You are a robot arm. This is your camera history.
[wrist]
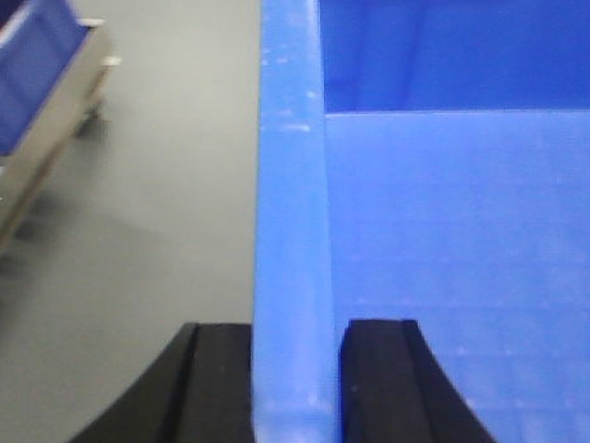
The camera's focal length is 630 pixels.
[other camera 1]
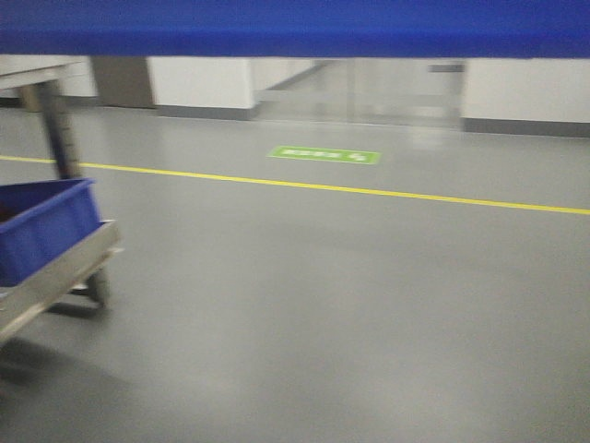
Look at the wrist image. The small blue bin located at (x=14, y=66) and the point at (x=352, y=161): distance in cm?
Close to 94 cm.
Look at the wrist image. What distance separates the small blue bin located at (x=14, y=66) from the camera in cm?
Somewhere near 108 cm.
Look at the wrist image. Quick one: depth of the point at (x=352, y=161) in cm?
Maybe 33 cm.
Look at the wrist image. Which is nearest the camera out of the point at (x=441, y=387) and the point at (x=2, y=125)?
That's the point at (x=441, y=387).
